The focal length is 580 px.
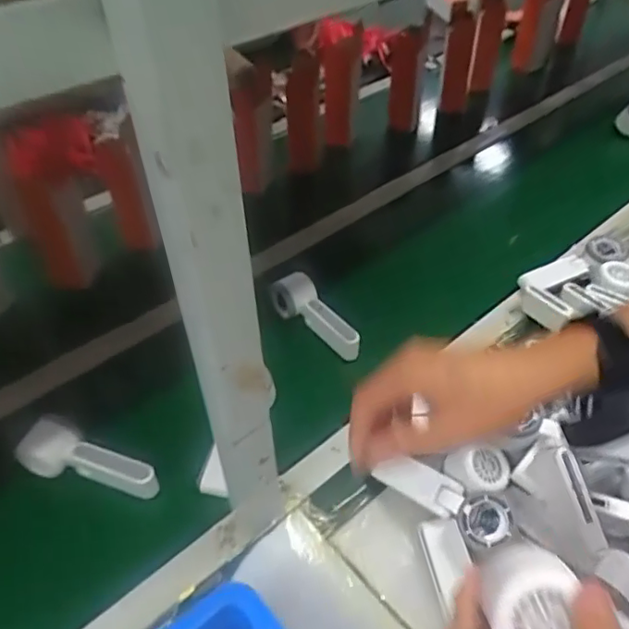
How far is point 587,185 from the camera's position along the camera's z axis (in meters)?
1.23

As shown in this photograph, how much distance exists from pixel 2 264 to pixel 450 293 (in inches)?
31.38

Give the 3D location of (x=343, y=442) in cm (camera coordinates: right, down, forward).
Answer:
(3.5, 15.4, 69.6)

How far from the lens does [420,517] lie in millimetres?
625

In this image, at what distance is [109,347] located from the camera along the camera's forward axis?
0.81 m

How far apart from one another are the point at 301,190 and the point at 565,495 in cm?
76.4

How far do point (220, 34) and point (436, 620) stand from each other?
21.00 inches

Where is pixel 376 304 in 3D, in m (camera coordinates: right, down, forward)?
(0.118, -0.018, 1.095)

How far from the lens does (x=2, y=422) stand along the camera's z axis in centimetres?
74.9

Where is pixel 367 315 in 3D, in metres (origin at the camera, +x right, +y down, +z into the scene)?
(0.101, 0.003, 1.096)

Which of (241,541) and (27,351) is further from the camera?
(27,351)

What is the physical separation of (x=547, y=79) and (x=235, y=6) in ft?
5.20

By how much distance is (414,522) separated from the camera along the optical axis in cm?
62.3

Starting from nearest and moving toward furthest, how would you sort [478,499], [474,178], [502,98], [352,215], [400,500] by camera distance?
1. [478,499]
2. [400,500]
3. [352,215]
4. [474,178]
5. [502,98]

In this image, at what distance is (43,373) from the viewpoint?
776mm

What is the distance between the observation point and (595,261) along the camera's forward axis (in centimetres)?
87.5

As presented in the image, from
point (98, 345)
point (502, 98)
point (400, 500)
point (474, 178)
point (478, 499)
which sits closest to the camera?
point (478, 499)

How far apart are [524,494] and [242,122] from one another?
2.690 ft

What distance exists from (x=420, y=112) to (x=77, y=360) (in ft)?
3.08

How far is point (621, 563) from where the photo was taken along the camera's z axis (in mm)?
553

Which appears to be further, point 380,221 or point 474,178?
point 474,178

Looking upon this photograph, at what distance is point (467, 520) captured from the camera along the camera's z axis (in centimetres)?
56.9
